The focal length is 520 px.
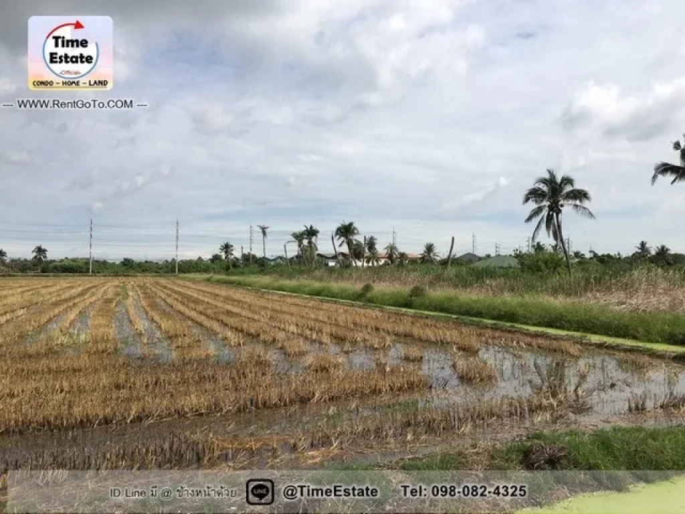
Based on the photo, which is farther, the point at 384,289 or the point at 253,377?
the point at 384,289

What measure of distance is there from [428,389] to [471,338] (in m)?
5.19

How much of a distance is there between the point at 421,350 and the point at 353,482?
7590 millimetres

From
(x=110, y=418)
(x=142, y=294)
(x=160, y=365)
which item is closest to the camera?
(x=110, y=418)

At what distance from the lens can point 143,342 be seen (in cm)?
1256

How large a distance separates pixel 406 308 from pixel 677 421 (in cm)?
1645

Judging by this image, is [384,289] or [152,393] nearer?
[152,393]

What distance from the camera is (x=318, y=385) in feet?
25.9

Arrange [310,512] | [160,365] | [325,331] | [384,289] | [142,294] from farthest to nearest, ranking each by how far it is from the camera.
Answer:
1. [142,294]
2. [384,289]
3. [325,331]
4. [160,365]
5. [310,512]

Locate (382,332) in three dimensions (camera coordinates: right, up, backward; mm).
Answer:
(1112, -2120, -14633)

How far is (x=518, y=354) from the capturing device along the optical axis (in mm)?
11109

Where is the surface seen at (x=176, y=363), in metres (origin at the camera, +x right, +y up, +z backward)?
(-3.14, -2.01, -9.92)

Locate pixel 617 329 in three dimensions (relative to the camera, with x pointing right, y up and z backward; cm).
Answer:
(710, -187, -1352)

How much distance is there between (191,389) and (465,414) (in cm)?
393

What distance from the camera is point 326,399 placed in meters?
7.42

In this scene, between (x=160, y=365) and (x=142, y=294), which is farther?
(x=142, y=294)

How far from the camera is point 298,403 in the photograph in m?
7.30

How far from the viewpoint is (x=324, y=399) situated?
7.43m

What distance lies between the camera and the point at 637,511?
3.91 m

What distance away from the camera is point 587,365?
9.77 m

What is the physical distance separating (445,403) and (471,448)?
82.1 inches

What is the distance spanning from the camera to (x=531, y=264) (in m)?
22.0

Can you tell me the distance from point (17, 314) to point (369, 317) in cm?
1242
